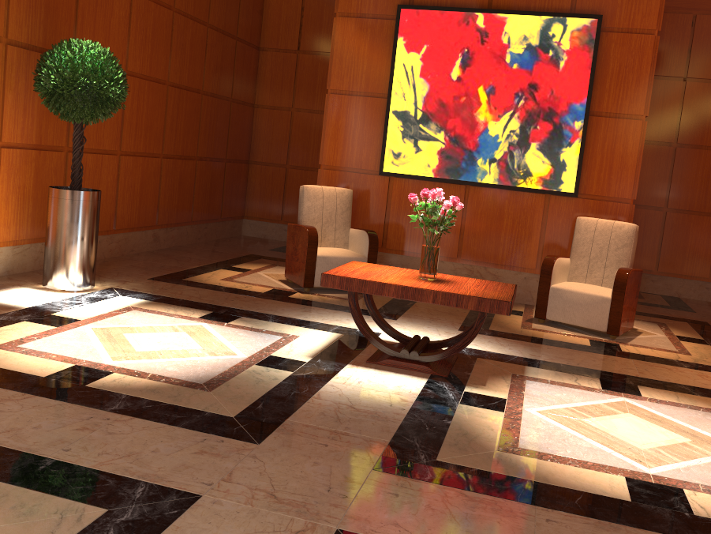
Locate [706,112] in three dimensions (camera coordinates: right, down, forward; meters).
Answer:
(4.27, -1.87, 8.36)

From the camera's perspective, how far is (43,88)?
17.2 feet

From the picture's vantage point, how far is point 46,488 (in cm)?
248

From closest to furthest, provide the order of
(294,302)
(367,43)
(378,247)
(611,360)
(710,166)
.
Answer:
(611,360) < (294,302) < (378,247) < (367,43) < (710,166)

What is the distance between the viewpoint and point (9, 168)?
561 cm

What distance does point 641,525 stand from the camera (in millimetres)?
2671

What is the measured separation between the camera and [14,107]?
556cm

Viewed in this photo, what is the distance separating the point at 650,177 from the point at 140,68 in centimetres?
614

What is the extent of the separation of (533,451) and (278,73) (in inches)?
300

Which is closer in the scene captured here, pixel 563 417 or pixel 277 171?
pixel 563 417

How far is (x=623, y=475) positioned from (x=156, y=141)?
19.9 ft

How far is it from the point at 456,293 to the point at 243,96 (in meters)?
6.29

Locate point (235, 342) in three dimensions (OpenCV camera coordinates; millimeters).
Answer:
(-775, 485, 4561)

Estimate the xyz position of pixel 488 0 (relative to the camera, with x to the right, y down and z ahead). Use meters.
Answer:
(1.32, -2.64, 6.80)

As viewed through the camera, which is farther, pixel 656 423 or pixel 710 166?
pixel 710 166

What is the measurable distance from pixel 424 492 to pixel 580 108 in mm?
4936

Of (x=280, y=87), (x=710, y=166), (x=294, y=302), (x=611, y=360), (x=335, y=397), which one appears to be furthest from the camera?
(x=280, y=87)

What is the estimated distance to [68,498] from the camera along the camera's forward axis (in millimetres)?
2435

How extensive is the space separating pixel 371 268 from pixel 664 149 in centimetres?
549

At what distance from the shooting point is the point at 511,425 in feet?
11.8

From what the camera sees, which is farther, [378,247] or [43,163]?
[378,247]

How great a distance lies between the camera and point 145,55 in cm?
716

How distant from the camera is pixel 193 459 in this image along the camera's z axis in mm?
2828
